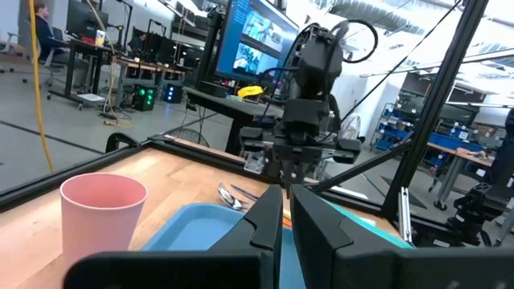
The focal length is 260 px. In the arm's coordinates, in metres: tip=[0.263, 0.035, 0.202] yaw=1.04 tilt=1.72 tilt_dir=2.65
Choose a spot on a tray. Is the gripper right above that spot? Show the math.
Tray: at (202, 221)
Where the gripper would land: below the image
Offset right in the image ≈ -0.056 m
Offset up in the image ≈ 0.331 m
Image right, in the arm's axes = (cos(yaw), sin(yaw)) = (cos(1.04), sin(1.04)) = (0.506, 0.862)
Image up, in the arm's axes = (-sin(yaw), cos(yaw)) = (-0.862, 0.506)
Move = offset right × image right + offset up × image up = -0.056 × (0.506, 0.862) + 0.331 × (-0.862, 0.506) = (-0.314, 0.119) m
Target = tip + move = (0.263, 0.035) + (-0.314, 0.119) = (-0.051, 0.154) m
Distance to move = √((-0.314)² + 0.119²) = 0.336 m
Lined up (within 0.02 m)? 0.336 ≥ 0.02, so no
